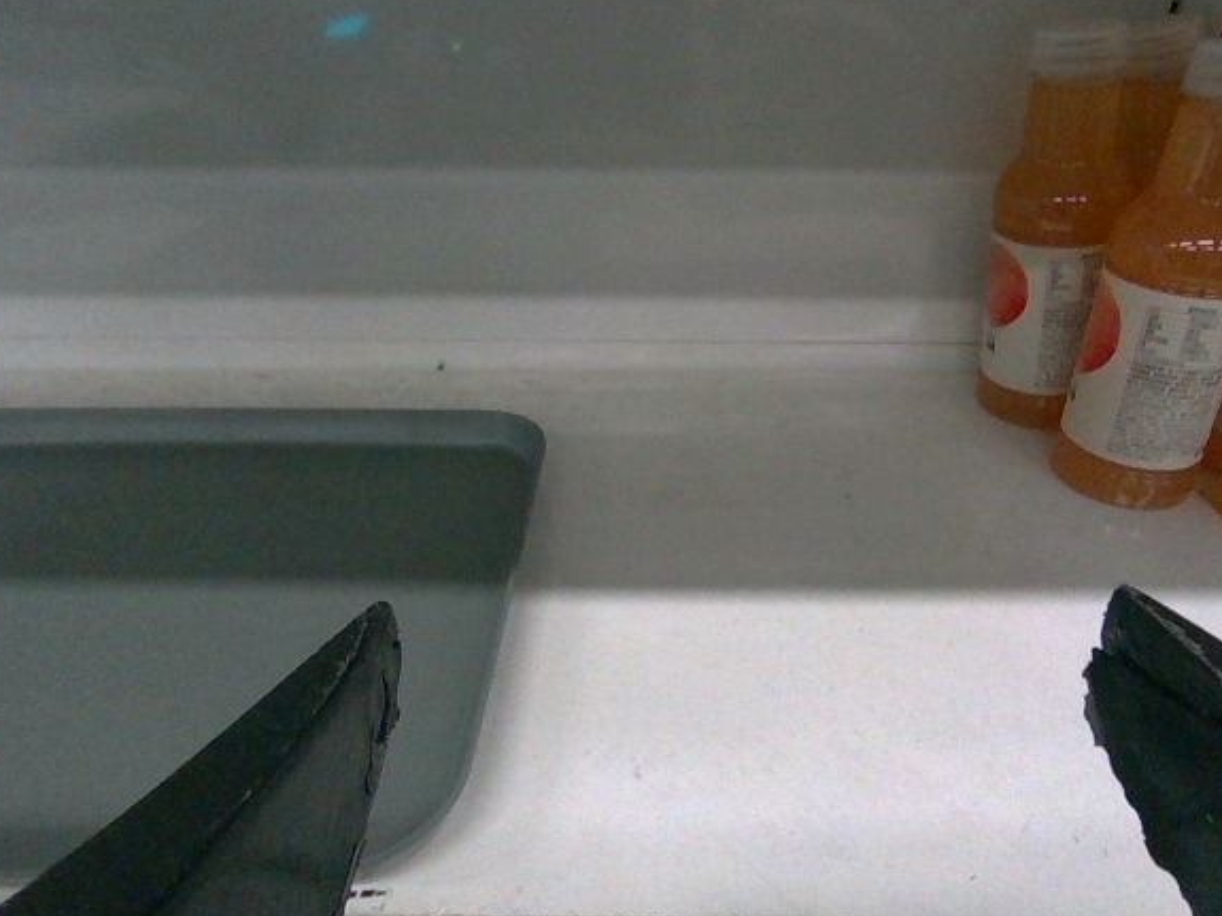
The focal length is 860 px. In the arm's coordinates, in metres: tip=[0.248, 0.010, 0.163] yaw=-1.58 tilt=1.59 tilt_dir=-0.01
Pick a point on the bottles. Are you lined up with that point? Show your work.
Bottles: pixel (1159, 309)
Where the gripper would land if lowered vertically: below the picture
Offset right in the picture ~ 0.194 m
Offset up in the picture ~ 0.261 m
Picture right, in the arm's axes = (cos(yaw), sin(yaw)) = (cos(-1.58), sin(-1.58)) = (-0.009, -1.000)
Picture up, in the arm's axes = (-sin(yaw), cos(yaw)) = (1.000, -0.009)
Move = offset right * picture right + offset up * picture up = 0.194 * (-0.009, -1.000) + 0.261 * (1.000, -0.009) = (0.259, -0.196) m
Goal = tip + move = (0.248, 0.010) + (0.259, -0.196) = (0.507, -0.186) m
Length of the move = sqrt(0.259**2 + (-0.196)**2) = 0.325 m
Lined up (within 0.02 m)? 0.325 >= 0.02, so no
